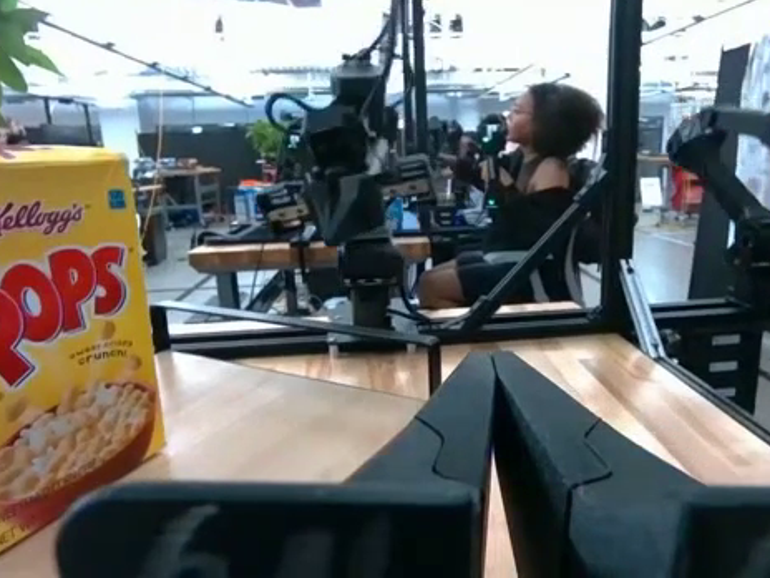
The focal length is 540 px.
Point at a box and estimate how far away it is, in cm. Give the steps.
Position in the image: (35, 389)
Endpoints: (37, 148), (37, 529)
Size in the image = 529 − 148 = 381 px
Physical size ≈ 12.6 cm
Depth = focal length × physical size ÷ size in the image = 540 × 12.6 ÷ 381 = 17.9 cm
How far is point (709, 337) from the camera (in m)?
0.832
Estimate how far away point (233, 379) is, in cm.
30.5
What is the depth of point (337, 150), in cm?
53.2
